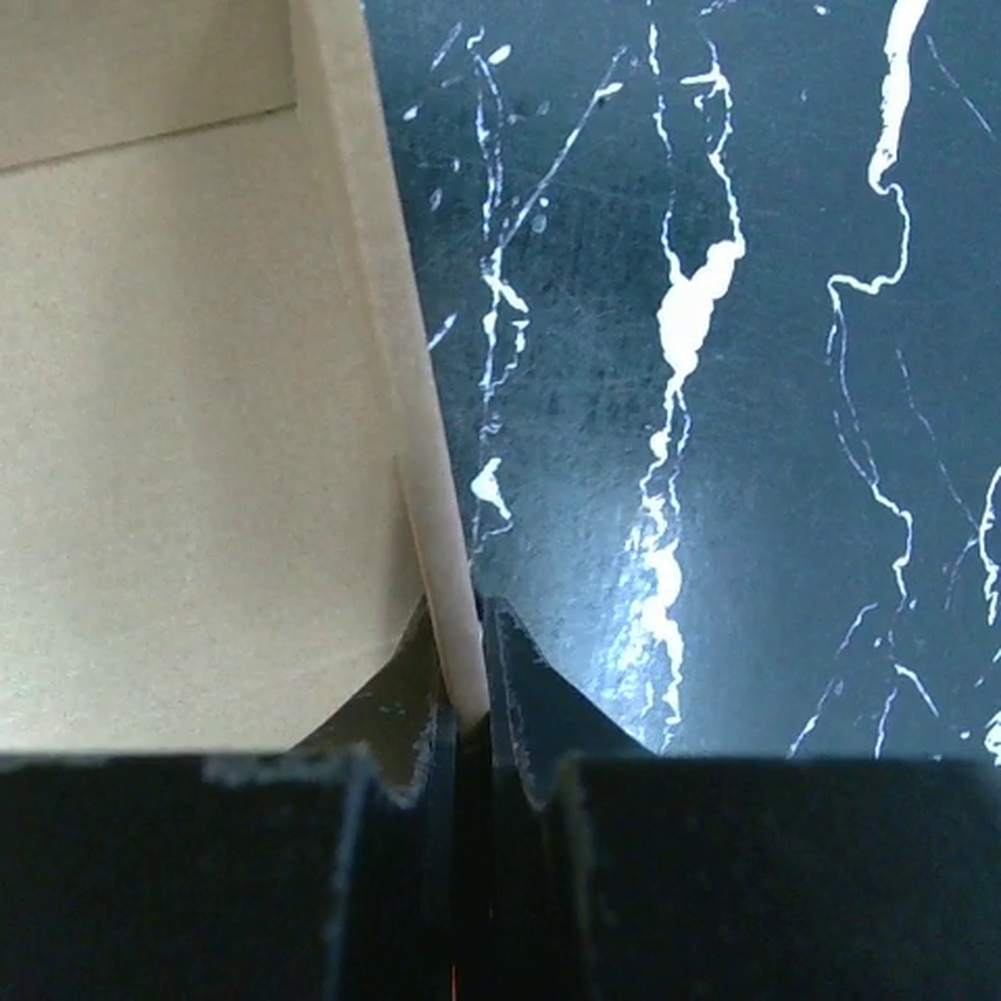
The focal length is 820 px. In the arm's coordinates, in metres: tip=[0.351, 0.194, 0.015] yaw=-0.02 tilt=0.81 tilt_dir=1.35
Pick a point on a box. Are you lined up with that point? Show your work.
Box: pixel (126, 405)
Spot straight below the gripper: (468, 610)
Gap right in the picture: about -0.058 m
Gap up in the picture: about 0.038 m
Picture right, in the arm's axes = (cos(yaw), sin(yaw)) = (cos(-0.02), sin(-0.02)) = (1.000, -0.020)
Picture up, in the arm's axes = (-sin(yaw), cos(yaw)) = (0.020, 1.000)
Move = gap right * picture right + gap up * picture up = -0.058 * (1.000, -0.020) + 0.038 * (0.020, 1.000) = (-0.057, 0.039) m
New position = tip + move = (0.351, 0.194) + (-0.057, 0.039) = (0.294, 0.233) m
Distance to move = sqrt((-0.057)^2 + 0.039^2) = 0.069 m
Lined up (within 0.02 m)? 0.069 >= 0.02, so no
